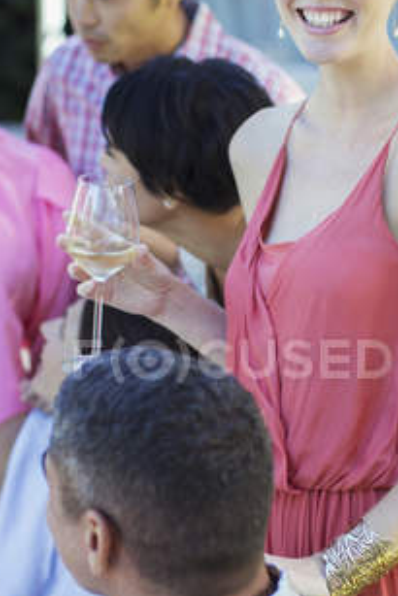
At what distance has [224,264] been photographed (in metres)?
2.87

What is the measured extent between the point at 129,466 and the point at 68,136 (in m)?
2.45

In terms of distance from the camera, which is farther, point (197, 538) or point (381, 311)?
point (381, 311)

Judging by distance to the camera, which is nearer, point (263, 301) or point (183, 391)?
point (183, 391)

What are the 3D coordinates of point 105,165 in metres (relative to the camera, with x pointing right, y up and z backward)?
(-0.19, 0.27, -2.94)

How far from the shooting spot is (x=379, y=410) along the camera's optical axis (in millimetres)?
2214

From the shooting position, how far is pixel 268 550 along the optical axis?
2359mm

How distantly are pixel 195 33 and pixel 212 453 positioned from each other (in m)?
2.36

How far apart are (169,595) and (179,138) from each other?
131 cm

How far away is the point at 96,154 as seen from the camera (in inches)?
151

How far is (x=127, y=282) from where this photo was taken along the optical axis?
249 cm

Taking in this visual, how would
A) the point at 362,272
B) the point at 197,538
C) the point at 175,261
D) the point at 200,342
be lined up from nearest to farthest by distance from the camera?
the point at 197,538
the point at 362,272
the point at 200,342
the point at 175,261

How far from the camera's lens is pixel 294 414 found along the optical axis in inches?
88.9

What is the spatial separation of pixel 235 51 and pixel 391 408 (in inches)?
69.4

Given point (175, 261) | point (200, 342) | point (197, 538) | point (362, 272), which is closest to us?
point (197, 538)

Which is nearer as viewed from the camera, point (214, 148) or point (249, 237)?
point (249, 237)

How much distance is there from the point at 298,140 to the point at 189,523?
0.93 metres

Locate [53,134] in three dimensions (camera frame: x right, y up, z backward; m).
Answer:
(-0.41, 0.46, -4.10)

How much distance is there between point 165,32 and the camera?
3.74 m

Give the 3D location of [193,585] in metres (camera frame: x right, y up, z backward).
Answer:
(-0.01, -0.32, -1.63)

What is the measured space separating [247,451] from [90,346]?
126cm

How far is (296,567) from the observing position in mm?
2082

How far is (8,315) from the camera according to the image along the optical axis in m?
3.35
